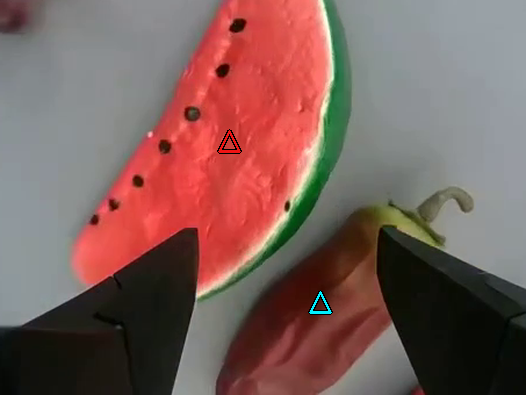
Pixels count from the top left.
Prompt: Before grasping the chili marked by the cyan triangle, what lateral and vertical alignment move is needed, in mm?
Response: right by 11 mm / down by 31 mm

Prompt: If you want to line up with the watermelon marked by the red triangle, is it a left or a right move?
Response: left

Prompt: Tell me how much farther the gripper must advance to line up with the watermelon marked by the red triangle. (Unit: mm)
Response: approx. 19 mm

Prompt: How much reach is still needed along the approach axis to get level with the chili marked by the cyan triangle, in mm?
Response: approx. 14 mm

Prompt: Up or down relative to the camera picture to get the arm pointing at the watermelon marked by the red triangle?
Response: up

